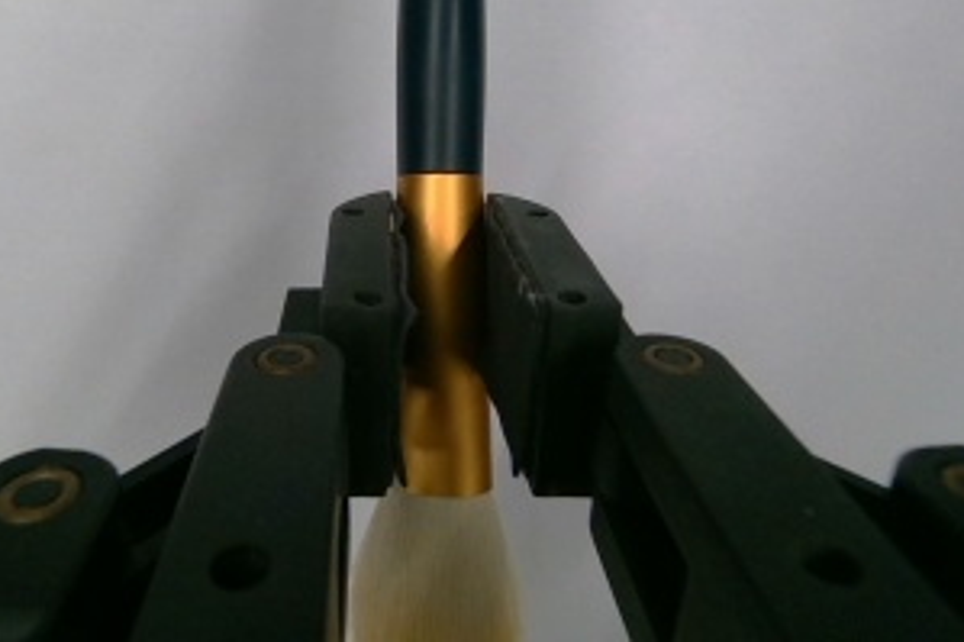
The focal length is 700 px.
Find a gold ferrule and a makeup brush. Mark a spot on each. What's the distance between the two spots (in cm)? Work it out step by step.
Gold ferrule: at (446, 459), depth ≈ 9.0 cm
Makeup brush: at (433, 588), depth ≈ 8.6 cm
Offset across the image ≈ 1.5 cm
Depth offset = 9.0 − 8.6 = 0.4 cm
Straight-line distance = √(offset across the image² + depth offset²) = √(1.5² + 0.4²) = 1.6 cm
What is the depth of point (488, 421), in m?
0.09
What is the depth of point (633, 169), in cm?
16.2
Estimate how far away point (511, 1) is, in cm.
16.2
